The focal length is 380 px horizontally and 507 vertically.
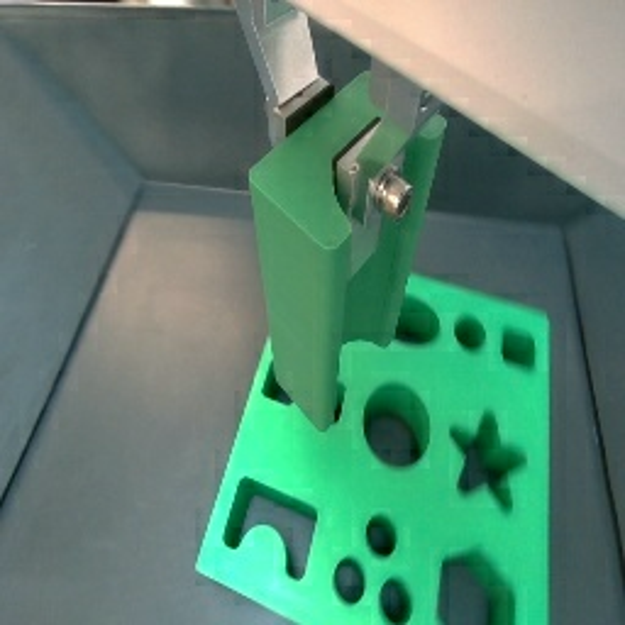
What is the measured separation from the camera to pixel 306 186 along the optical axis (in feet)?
0.367

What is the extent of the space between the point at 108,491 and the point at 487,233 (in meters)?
0.433

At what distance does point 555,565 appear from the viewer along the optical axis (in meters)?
0.295

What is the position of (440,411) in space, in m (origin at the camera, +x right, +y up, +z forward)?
(0.106, -0.059, 0.299)

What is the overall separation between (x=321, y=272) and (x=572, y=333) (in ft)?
1.212

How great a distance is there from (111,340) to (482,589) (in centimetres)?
38.2

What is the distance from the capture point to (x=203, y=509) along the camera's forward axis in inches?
12.88

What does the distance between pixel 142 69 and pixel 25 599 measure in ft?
1.256

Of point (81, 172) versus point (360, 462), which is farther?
point (81, 172)

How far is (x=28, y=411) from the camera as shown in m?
0.358

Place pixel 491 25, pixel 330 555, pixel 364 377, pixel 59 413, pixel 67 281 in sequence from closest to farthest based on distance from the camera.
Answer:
1. pixel 491 25
2. pixel 330 555
3. pixel 364 377
4. pixel 59 413
5. pixel 67 281

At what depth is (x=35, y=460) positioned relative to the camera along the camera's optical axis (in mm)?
351

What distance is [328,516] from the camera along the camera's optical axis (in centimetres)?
27.4

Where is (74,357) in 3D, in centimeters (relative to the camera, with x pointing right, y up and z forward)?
(-24.0, -3.5, 39.2)

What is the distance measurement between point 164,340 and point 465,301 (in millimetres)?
295

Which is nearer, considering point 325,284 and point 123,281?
point 325,284

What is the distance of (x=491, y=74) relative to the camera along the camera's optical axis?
0.067 metres

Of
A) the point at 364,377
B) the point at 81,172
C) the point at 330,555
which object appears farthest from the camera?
the point at 81,172

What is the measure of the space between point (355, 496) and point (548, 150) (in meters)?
0.246

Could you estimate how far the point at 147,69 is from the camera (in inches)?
15.69

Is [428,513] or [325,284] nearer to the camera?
[325,284]

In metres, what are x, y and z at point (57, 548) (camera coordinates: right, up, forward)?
(-0.211, -0.150, 0.320)

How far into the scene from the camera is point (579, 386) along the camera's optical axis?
351 millimetres
